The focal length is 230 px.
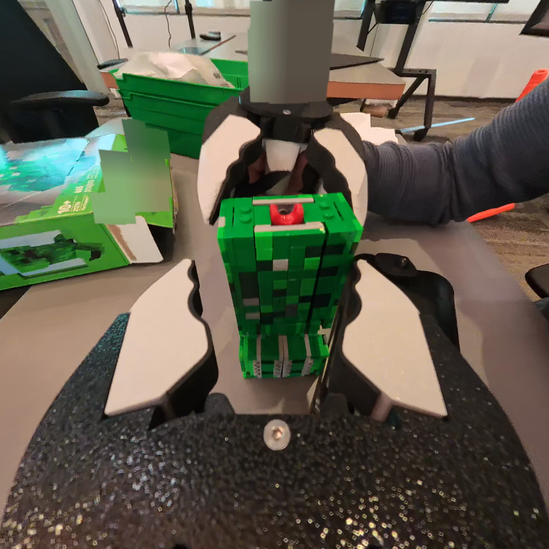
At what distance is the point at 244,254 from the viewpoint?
0.109 metres

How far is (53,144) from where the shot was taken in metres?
0.326

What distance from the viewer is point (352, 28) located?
9.172 feet

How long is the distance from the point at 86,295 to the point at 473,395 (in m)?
0.321

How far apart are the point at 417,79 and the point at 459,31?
4.519 feet

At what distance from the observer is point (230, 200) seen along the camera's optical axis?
4.76 inches

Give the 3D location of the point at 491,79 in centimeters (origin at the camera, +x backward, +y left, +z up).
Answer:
(-303.6, -285.9, 257.2)

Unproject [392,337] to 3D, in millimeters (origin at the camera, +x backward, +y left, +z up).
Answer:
(-77, -39, -21)

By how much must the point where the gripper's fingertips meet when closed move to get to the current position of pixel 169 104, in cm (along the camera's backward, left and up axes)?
(-25.7, 18.4, 28.7)

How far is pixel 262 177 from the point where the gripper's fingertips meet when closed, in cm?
9.1

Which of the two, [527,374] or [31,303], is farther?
[31,303]

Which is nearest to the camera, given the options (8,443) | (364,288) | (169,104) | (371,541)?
(371,541)

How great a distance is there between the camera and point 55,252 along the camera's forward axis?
238 millimetres

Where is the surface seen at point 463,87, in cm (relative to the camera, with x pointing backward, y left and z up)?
(-313.5, -257.5, 254.3)

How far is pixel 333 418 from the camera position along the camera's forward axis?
0.052m

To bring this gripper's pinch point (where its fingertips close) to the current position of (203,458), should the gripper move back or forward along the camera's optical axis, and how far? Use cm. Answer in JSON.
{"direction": "back", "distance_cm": 9.8}

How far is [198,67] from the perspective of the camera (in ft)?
1.161

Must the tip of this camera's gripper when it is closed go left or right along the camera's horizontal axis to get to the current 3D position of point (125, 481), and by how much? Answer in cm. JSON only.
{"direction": "left", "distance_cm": 2.8}

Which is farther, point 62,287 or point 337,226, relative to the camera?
point 62,287

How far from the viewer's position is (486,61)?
9.557ft

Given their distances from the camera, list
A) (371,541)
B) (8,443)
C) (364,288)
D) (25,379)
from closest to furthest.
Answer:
1. (371,541)
2. (364,288)
3. (8,443)
4. (25,379)

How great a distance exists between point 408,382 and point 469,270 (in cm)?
30.3

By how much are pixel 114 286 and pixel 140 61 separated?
1.299 feet

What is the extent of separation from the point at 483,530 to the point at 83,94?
3.219 ft

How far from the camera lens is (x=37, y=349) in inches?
8.37

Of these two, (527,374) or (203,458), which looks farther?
(527,374)

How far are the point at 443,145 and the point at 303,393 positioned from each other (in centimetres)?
34.6
